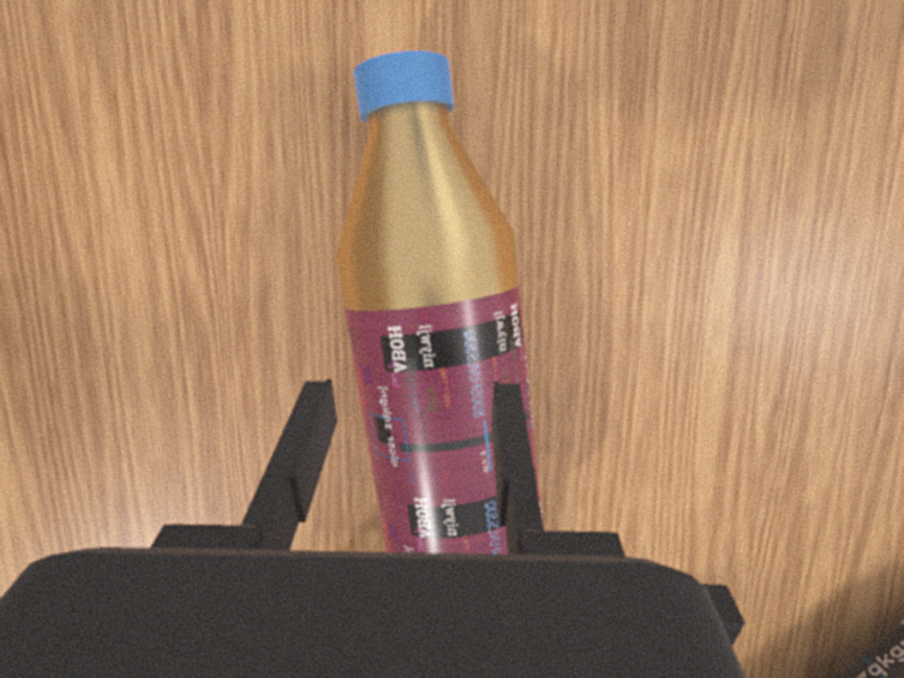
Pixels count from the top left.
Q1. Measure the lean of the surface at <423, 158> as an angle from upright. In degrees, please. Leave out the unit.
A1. 63

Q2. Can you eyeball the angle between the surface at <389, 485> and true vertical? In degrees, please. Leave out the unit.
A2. 42

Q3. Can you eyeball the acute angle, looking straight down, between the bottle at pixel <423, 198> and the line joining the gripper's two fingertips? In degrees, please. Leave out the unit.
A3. 82

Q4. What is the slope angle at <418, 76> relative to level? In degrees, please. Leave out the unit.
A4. 19

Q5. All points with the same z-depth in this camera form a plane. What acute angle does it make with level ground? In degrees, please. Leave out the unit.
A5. 12

